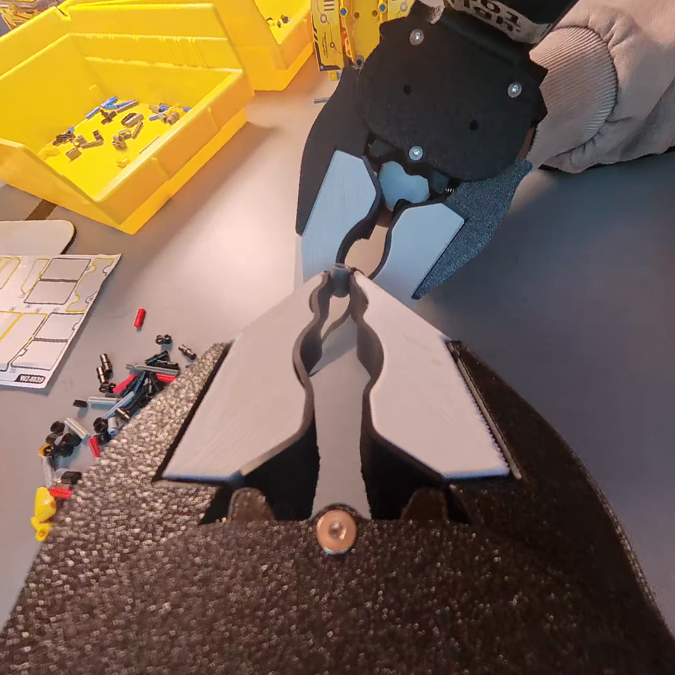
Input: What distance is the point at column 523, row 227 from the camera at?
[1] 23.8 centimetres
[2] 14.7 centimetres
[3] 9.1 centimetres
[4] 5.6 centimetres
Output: 1
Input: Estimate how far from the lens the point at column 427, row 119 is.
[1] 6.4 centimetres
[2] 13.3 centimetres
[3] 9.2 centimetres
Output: 2
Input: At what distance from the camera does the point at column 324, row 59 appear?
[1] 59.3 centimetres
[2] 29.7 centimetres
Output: 2
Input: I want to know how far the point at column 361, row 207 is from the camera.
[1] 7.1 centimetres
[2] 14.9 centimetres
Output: 2
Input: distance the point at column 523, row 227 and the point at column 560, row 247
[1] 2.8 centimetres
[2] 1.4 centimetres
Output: 1
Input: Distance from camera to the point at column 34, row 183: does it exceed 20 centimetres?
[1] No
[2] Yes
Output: 2
